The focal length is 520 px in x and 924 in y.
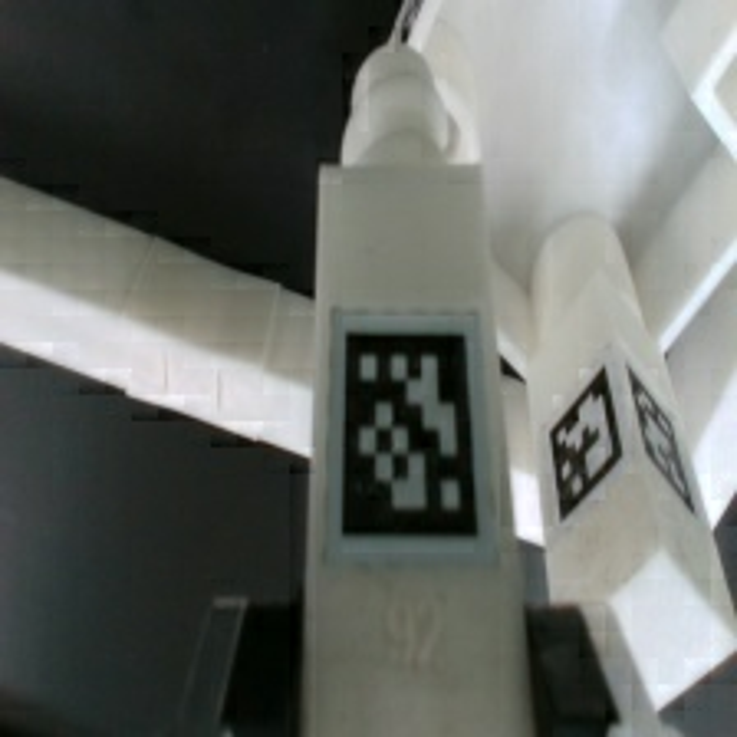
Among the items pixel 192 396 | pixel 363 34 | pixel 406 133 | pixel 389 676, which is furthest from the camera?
pixel 192 396

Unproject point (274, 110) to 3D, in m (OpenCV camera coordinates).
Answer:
(-0.035, -0.050, 0.182)

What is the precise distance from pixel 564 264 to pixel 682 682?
81 millimetres

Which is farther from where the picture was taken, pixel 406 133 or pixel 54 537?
pixel 54 537

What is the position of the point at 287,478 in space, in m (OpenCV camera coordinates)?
(-0.041, 0.031, 0.249)

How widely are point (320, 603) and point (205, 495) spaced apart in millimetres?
207

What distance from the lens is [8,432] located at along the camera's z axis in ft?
0.834

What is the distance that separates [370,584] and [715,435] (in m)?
0.162

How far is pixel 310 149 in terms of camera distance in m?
0.186

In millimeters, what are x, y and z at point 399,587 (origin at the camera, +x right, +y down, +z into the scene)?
(3, 16, 68)

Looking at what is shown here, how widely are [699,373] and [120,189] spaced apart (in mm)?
216

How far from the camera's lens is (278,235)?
7.89 inches

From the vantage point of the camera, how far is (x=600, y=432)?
13.9 cm

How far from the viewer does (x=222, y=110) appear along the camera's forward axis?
184mm

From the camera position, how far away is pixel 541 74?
16.6 centimetres

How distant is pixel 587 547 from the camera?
0.428 feet

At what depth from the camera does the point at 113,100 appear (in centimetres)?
18.7

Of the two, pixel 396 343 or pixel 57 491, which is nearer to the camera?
pixel 396 343

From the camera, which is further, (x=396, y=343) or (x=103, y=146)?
(x=103, y=146)

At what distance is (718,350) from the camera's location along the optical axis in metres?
0.176

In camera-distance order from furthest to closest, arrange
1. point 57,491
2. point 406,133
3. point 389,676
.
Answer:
point 57,491, point 406,133, point 389,676

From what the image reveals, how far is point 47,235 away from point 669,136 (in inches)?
8.64

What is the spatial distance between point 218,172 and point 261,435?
2.26 inches
